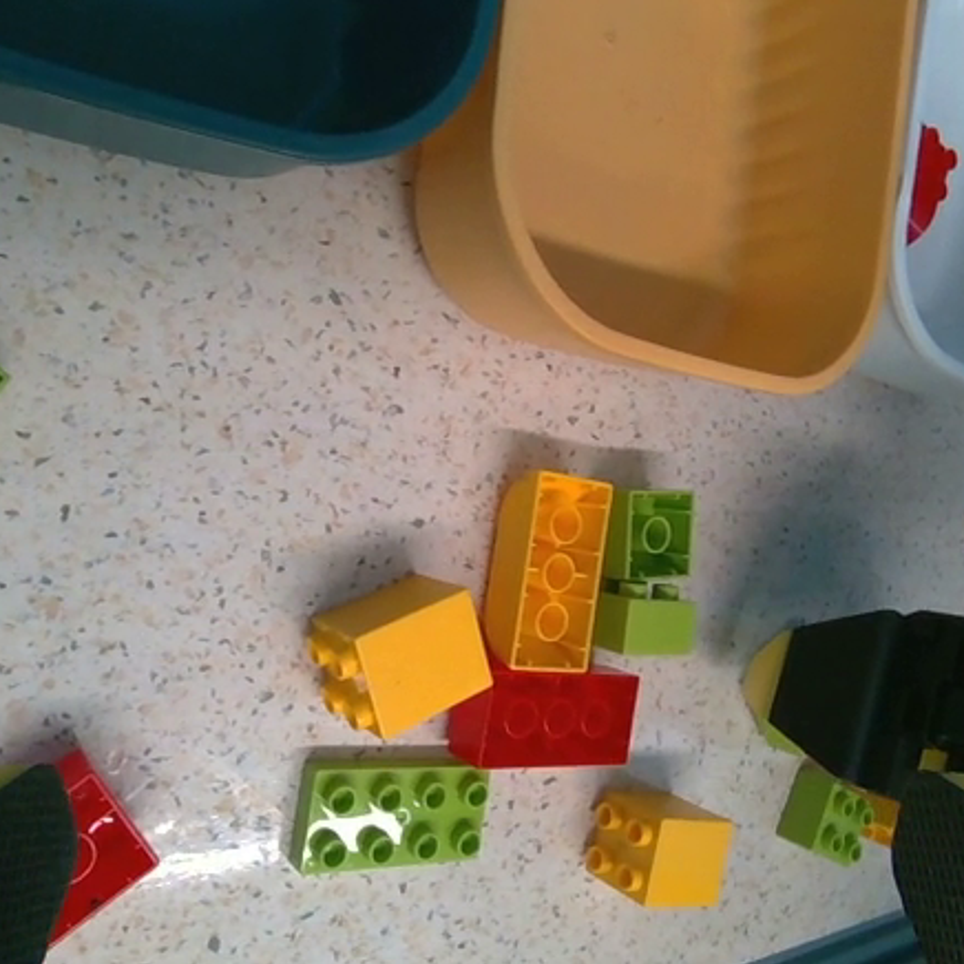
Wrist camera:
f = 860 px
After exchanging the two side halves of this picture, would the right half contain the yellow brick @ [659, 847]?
No.
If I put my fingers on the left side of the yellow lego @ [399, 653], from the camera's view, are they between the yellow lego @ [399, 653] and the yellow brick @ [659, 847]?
No.
